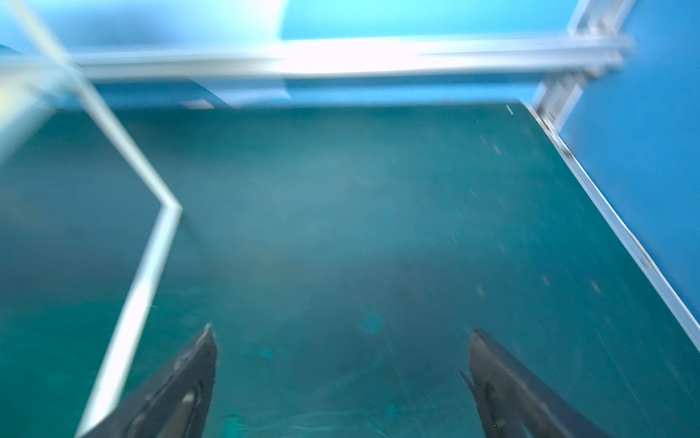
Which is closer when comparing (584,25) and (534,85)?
(584,25)

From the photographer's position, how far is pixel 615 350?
0.784ft

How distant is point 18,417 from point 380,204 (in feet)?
1.120

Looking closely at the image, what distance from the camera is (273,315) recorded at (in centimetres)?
24.8

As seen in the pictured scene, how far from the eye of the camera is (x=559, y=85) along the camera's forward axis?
1.293 ft

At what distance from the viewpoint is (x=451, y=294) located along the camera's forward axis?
26.2 centimetres

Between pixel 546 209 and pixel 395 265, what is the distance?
0.190 meters

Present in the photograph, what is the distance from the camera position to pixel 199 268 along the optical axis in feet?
0.892

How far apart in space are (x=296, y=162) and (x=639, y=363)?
369 mm

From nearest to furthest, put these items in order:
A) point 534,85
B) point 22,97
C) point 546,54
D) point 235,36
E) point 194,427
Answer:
point 194,427 → point 22,97 → point 546,54 → point 235,36 → point 534,85

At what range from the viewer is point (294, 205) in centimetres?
32.2

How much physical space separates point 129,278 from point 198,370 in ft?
0.808

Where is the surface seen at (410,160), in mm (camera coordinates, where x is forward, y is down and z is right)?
(369, -75, 81)

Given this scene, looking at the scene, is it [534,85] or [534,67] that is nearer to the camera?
[534,67]

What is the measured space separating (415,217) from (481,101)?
10.07 inches

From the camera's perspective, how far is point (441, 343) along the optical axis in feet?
0.783

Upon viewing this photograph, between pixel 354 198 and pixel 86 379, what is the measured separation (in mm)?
280

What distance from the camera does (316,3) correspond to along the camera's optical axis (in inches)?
13.50

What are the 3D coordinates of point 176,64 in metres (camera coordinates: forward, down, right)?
(0.365, -0.208, -0.251)

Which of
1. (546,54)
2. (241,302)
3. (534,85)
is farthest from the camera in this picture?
(534,85)

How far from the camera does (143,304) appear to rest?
24.8cm

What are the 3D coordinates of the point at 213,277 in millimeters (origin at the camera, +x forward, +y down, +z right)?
(267, 52, -134)

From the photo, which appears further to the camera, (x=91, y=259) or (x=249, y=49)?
(x=249, y=49)
